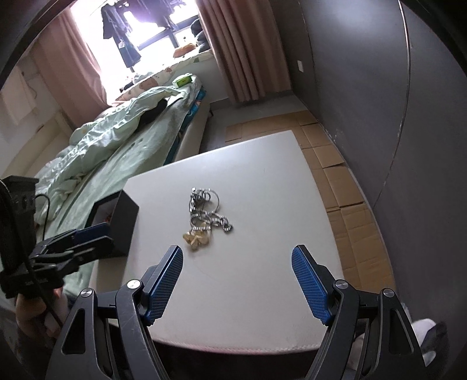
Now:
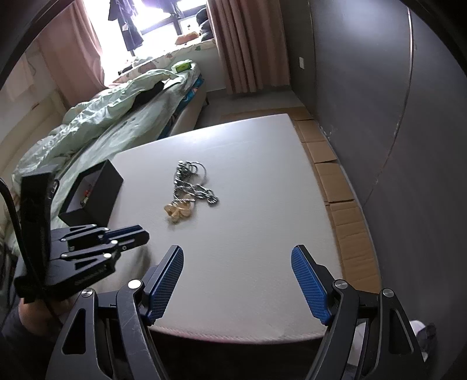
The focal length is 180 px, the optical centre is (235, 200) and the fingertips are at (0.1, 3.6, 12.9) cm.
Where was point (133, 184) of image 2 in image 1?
[149, 211]
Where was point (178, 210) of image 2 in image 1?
[196, 238]
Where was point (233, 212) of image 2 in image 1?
[247, 236]
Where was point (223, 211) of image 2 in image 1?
[237, 237]
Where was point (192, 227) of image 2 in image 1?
[210, 254]
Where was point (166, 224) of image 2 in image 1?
[186, 252]
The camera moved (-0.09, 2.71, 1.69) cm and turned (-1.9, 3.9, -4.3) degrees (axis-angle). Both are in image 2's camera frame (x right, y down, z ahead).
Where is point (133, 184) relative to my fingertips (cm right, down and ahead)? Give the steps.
Match in image 1: (149, 211)
Lens distortion: too large to triangulate
Depth by eye ~ 29.2 cm
Right of the camera ~ -18.8 cm
Down from the camera ~ -3.1 cm
Offset = (right, down, depth) - fingertips = (-18.8, -3.1, 29.2) - (0.1, 3.6, 12.9) = (-18.9, -6.7, 16.3) cm
If I closed now, would that point be between the fingertips? no
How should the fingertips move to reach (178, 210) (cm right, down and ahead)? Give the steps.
Match in image 1: (196, 238)
Lens distortion: small
With the camera's turn undone = (196, 238) rotated by (1.9, -3.9, 4.3) degrees = (181, 229)
Parallax in y = 229 - 210 = 19 px
Pixels from centre = 229 - 200 = 29 px
Depth = (focal length * move down - pixels from centre * move ahead) / parallax = (180 * 2.71 - 29 * 1.69) / 19 = (487.8 - 49.01) / 19 = 438.79 / 19 = 23.1 cm
Right of the camera ~ -7.6 cm
Down from the camera ~ 1.3 cm
Offset = (right, down, depth) - fingertips = (-7.6, 1.3, 23.1) - (0.1, 3.6, 12.9) = (-7.7, -2.3, 10.2) cm
If I closed now, would that point be between the fingertips? no
